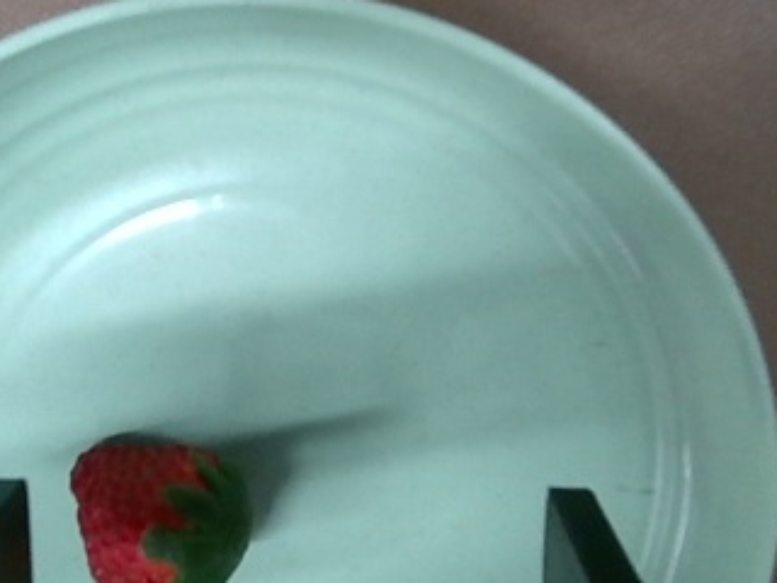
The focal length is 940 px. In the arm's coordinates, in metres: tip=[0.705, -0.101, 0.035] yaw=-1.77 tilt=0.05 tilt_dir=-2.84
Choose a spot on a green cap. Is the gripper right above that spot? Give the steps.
Green cap: at (207, 535)
Spot straight below the gripper: (294, 468)
Offset right in the image ≈ -0.016 m
Offset up in the image ≈ -0.002 m
Image right, in the arm's axes = (cos(yaw), sin(yaw)) = (cos(-1.77), sin(-1.77)) = (-0.198, -0.980)
Image up, in the arm's axes = (-sin(yaw), cos(yaw)) = (0.980, -0.198)
Move = offset right × image right + offset up × image up = -0.016 × (-0.198, -0.980) + (-0.002) × (0.980, -0.198) = (0.001, 0.016) m
New position = tip + move = (0.705, -0.101) + (0.001, 0.016) = (0.706, -0.085) m
Length of the move = √(0.001² + 0.016²) = 0.016 m
Lined up (within 0.02 m)? 0.016 < 0.02, so yes
